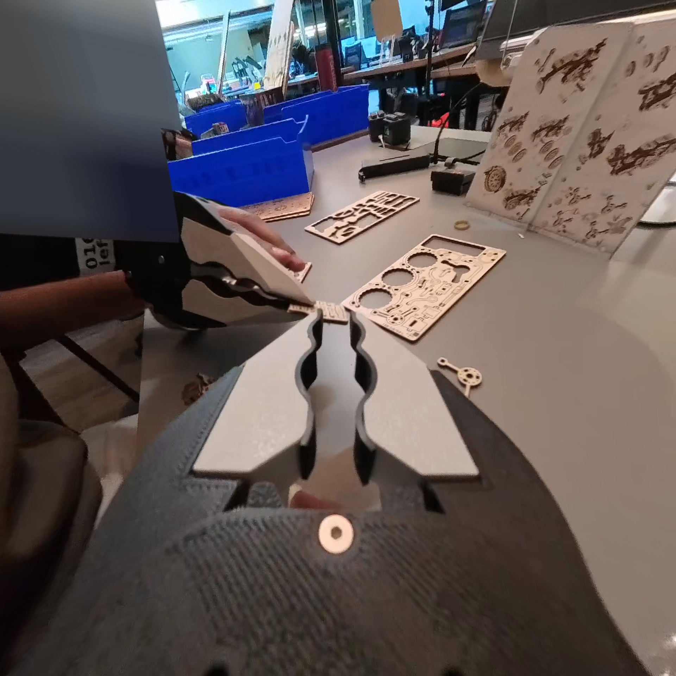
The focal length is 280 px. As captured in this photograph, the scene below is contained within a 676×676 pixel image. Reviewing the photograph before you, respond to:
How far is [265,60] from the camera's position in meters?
4.726

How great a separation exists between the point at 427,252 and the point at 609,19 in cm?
24.5

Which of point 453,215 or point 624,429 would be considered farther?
point 453,215

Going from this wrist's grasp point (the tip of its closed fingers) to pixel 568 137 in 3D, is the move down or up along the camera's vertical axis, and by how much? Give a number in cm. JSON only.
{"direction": "up", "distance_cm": 18.0}

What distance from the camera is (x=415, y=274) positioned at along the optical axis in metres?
0.302

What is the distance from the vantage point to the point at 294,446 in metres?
0.069

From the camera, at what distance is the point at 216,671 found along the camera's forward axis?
0.037 m

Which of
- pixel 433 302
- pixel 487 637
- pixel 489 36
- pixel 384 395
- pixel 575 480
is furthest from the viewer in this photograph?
pixel 489 36

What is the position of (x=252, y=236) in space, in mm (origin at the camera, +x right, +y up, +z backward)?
(-60, 72, -199)

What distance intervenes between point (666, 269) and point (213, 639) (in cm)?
37.6

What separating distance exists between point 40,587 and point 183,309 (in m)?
0.190

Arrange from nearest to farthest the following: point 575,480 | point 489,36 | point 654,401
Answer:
point 575,480 → point 654,401 → point 489,36

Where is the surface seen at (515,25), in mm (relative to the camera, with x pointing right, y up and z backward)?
(201, 355, -321)

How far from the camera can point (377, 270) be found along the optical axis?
1.067 ft

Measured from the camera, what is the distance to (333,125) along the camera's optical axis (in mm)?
851

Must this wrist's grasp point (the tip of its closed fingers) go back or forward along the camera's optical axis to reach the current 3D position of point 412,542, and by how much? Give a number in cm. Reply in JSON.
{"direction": "back", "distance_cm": 10.4}

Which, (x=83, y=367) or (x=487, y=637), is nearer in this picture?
(x=487, y=637)

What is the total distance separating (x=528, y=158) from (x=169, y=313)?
386mm

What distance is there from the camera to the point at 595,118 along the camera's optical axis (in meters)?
0.261

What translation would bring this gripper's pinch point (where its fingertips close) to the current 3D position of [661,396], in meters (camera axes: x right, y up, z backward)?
(0.196, -0.050, -0.019)

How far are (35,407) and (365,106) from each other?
1.031m

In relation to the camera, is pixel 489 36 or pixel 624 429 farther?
pixel 489 36

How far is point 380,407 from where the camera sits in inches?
3.15

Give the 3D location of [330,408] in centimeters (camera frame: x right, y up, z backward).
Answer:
(-0.5, -5.2, -20.8)

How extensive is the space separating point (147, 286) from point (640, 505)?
31.9 centimetres

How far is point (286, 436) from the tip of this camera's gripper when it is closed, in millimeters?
91

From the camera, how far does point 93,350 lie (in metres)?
1.615
